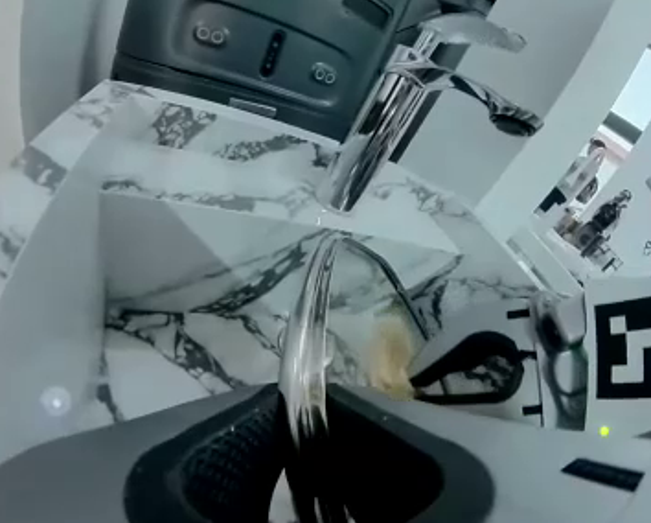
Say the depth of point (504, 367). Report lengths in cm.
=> 18.2 cm.
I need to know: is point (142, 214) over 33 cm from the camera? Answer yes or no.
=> No.
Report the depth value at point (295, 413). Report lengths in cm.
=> 9.9 cm.
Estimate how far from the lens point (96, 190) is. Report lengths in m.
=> 0.133 m.
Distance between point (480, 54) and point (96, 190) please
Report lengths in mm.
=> 689 mm.
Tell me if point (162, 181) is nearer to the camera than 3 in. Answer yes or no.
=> No.
